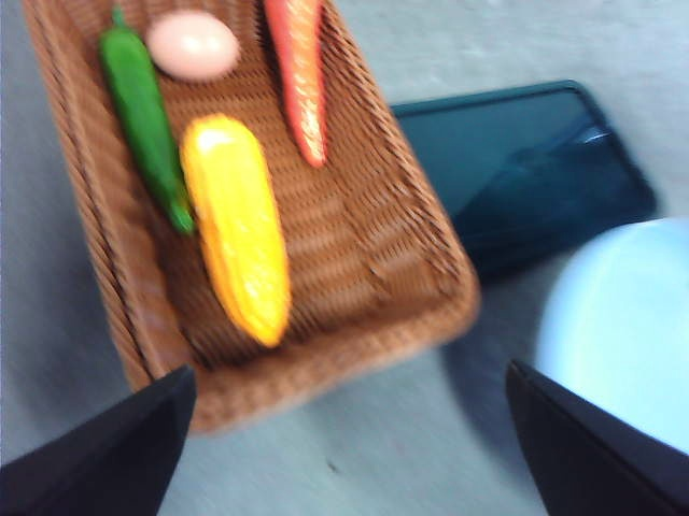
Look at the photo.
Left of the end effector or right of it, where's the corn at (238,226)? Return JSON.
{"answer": "left"}
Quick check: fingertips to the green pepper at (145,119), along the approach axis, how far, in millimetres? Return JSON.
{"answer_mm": 211}
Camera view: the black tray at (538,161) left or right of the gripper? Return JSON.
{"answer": "right"}
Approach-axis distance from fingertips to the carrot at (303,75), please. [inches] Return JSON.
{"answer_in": 10.4}
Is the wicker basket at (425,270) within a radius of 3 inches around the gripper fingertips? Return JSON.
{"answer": false}
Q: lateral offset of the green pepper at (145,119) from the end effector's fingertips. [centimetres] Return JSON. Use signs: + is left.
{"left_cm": 12.9}
